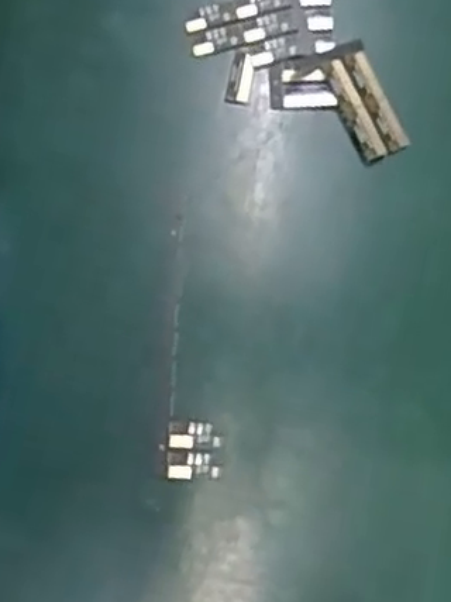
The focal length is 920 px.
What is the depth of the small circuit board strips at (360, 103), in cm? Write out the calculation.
Edge pixels: (334, 47), (389, 156)
True size ≈ 4.5 cm
Size in the image = √((389 - 334)² + (156 - 47)²) = 122 px
Depth = focal length × true size / size in the image = 920 × 4.5 / 122 = 33.9 cm
